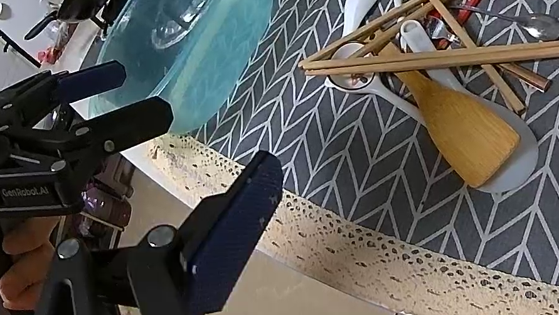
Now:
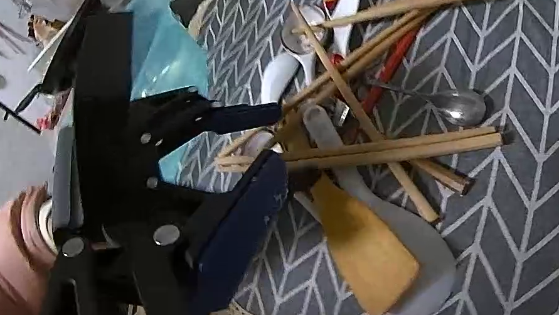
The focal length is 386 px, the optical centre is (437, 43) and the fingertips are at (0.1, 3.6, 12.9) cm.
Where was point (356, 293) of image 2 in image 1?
[455, 169]
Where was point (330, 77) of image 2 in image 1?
out of view
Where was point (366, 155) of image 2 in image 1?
[461, 58]
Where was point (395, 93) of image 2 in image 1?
[482, 15]
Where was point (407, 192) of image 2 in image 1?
[498, 87]
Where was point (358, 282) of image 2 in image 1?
[458, 159]
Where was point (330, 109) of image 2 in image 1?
[423, 24]
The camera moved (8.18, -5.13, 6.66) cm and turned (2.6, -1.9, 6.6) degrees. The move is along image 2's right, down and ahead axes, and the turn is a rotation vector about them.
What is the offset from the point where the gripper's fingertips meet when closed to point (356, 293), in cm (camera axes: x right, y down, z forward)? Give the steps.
Match in image 1: (455, 169)
Lens distortion: too large to triangulate
Estimated depth ≈ 19.1 cm
Right of the camera ≈ -4.9 cm
Down from the camera ≈ 14.9 cm
Offset = (right, down, depth) − fingertips = (-4.9, 14.9, 19.1) − (0.1, 3.6, 12.9) = (-5.0, 11.3, 6.2) cm
Is that point where the fingertips would close? no
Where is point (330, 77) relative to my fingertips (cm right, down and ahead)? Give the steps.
Match in image 1: out of view, so can't triangulate
Estimated depth ≈ 30.0 cm
Right of the camera ≈ -8.5 cm
Down from the camera ≈ 2.7 cm
Offset = (right, down, depth) − fingertips = (-8.5, 2.7, 30.0) − (0.1, 3.6, 12.9) = (-8.6, -0.9, 17.1) cm
Is that point where the fingertips would close? no
